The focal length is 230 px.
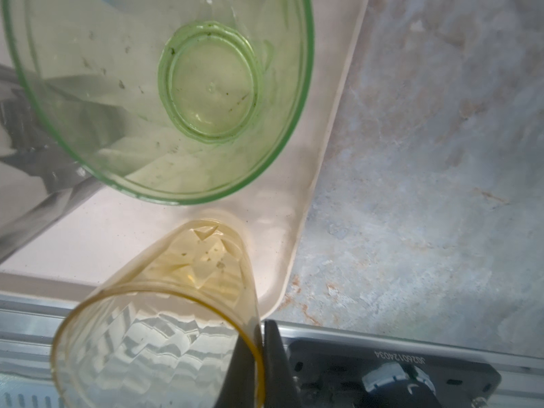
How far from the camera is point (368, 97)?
0.14 metres

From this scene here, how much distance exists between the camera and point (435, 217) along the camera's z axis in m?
0.17

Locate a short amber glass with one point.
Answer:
(160, 318)

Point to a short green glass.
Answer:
(160, 89)

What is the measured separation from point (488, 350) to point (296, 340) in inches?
7.14

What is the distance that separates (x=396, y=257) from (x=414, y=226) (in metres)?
0.03

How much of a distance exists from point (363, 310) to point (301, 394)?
0.09 metres

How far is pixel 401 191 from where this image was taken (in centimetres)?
16.3

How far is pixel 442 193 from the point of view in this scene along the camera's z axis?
166 mm

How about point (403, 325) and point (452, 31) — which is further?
point (403, 325)

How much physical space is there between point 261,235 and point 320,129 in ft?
0.25

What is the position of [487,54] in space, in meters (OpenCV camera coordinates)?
(0.125, -0.081, 0.140)

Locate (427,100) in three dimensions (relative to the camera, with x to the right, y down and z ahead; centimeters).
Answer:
(9.5, -5.9, 14.5)

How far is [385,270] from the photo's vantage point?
0.600 ft

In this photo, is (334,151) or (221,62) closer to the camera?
(221,62)

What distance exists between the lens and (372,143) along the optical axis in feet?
0.49

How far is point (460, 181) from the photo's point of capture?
0.16 metres

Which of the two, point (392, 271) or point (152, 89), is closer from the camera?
point (152, 89)

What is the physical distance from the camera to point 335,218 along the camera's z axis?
165 millimetres
